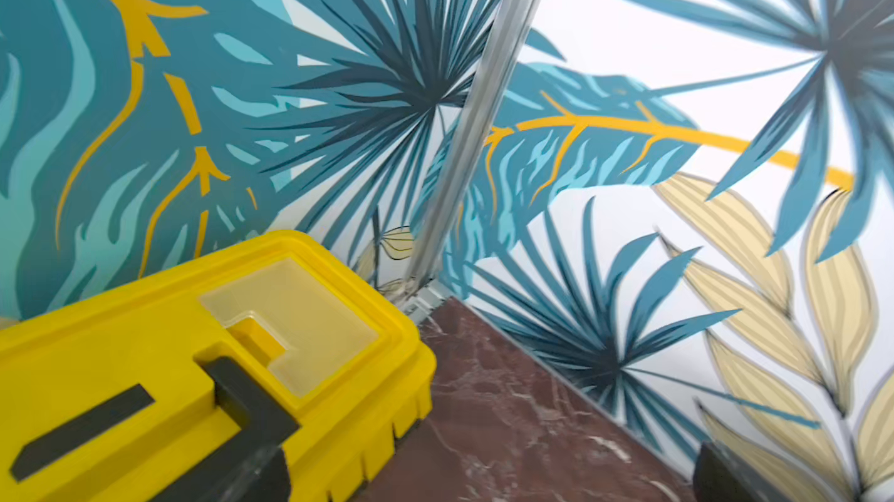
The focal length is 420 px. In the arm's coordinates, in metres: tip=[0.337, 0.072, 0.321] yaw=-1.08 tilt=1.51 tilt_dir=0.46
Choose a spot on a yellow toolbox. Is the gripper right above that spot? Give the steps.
Yellow toolbox: at (150, 370)
Spot straight below the gripper: below the image
Offset right in the image ≈ -0.122 m
Offset up in the image ≈ 0.091 m
Image right, in the arm's axes = (cos(yaw), sin(yaw)) = (cos(-1.08), sin(-1.08)) = (0.471, -0.882)
Image up, in the arm's axes = (-sin(yaw), cos(yaw)) = (0.882, 0.471)
Move = offset right * image right + offset up * image up = -0.122 * (0.471, -0.882) + 0.091 * (0.882, 0.471) = (0.023, 0.150) m
New position = tip + move = (0.337, 0.072) + (0.023, 0.150) = (0.360, 0.222) m
Distance to move = sqrt(0.023^2 + 0.150^2) = 0.152 m
Lined up (within 0.02 m)? 0.152 >= 0.02, so no
